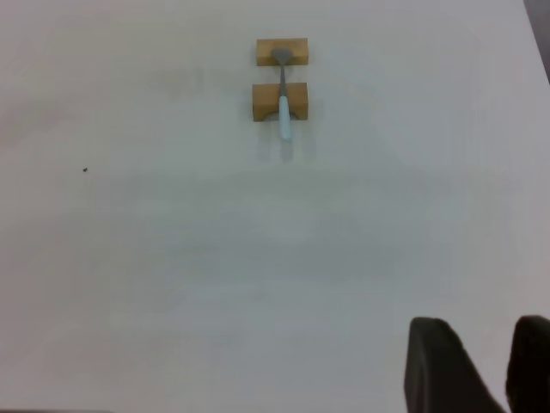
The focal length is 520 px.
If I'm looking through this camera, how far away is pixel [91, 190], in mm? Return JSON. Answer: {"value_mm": 547}
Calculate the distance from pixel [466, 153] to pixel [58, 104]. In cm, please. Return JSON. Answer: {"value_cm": 45.8}
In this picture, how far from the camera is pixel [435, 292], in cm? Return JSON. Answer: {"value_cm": 48.8}
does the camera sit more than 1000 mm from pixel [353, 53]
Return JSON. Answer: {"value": false}
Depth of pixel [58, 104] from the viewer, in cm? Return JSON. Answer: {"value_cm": 60.4}
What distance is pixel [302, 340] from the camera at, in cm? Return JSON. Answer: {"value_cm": 46.8}
